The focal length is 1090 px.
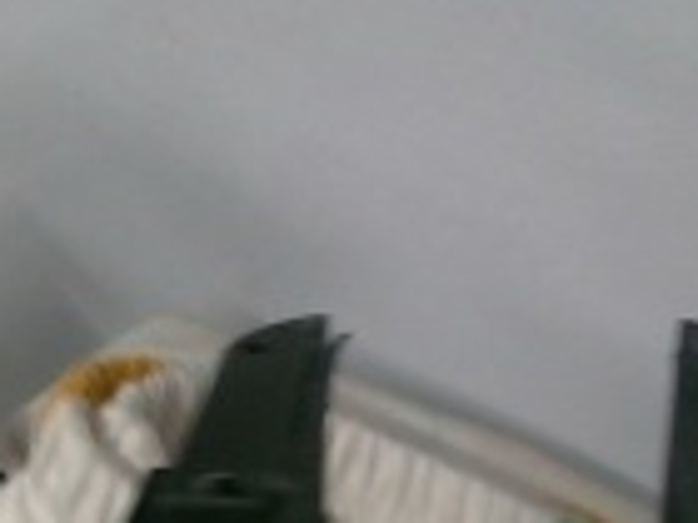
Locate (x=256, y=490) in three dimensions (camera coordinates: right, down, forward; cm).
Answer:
(-0.6, 1.6, 7.3)

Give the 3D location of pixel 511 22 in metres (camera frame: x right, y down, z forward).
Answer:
(0.035, -0.051, 0.234)

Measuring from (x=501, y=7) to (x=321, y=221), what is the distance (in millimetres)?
62

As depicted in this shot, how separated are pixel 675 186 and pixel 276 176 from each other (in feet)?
0.30

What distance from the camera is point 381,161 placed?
0.751ft

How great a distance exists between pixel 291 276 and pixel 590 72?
7.3 cm

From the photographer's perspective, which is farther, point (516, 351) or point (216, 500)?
point (516, 351)

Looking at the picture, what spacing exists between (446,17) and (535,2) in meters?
0.02

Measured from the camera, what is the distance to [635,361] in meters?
0.17

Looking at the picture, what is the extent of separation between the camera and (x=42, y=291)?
0.26 meters

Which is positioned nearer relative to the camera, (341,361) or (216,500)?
(216,500)

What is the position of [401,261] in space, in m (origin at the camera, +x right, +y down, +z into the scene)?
(0.010, 0.000, 0.211)

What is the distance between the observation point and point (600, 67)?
21.4 cm

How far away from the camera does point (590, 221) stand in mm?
194

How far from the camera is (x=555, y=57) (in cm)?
22.2

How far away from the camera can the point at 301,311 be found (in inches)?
8.57

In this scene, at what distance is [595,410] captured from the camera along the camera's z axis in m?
0.17

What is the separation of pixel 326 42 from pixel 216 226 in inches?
2.06

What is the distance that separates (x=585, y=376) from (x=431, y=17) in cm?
10.3

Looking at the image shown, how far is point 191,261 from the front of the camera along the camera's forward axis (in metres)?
0.24
